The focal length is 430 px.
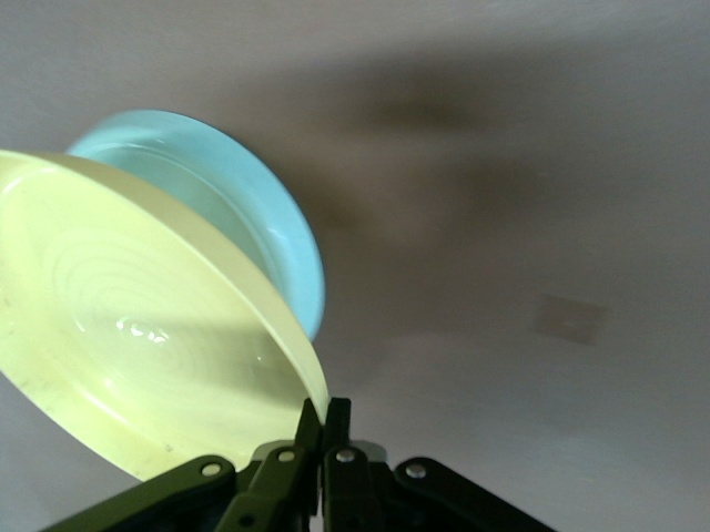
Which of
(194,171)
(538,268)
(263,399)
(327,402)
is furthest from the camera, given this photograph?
(194,171)

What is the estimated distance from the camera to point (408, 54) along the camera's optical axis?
18.1 centimetres

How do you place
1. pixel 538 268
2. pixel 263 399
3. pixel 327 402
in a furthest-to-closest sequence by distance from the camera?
pixel 538 268 → pixel 263 399 → pixel 327 402

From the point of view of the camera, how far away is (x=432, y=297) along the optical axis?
0.755ft

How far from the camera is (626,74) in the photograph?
161mm

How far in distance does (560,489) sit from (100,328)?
270 mm

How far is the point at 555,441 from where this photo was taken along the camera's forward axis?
0.246 meters

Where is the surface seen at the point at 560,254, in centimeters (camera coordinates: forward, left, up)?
(19.9, -9.4, 0.6)

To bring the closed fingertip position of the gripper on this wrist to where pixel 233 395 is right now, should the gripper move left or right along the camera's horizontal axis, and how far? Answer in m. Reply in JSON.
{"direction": "left", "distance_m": 0.042}

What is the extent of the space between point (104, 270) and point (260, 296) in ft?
0.257

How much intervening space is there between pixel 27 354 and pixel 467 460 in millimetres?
249

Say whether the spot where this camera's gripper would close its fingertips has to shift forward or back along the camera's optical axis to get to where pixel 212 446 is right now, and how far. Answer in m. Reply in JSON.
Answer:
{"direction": "forward", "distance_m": 0.040}

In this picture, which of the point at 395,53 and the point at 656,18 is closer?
the point at 656,18

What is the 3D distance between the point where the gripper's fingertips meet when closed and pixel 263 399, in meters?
0.032

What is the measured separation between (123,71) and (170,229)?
0.163 meters

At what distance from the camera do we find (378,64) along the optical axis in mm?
187

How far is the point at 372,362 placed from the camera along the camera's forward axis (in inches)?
10.33

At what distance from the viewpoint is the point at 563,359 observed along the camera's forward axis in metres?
0.222

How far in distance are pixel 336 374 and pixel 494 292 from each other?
115mm

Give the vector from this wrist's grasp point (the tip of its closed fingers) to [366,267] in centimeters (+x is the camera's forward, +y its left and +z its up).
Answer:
(7.1, -1.6, 6.0)

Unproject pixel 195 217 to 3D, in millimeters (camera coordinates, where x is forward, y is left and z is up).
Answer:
(126, 48, 15)

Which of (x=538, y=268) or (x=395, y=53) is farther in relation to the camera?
(x=538, y=268)

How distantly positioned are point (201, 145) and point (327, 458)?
17.7 centimetres

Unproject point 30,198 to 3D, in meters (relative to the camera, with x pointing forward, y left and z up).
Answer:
(0.149, 0.115, 0.024)

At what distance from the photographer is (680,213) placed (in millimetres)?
176

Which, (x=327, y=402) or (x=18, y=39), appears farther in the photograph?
(x=18, y=39)

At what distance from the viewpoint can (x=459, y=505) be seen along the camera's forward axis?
0.096 meters
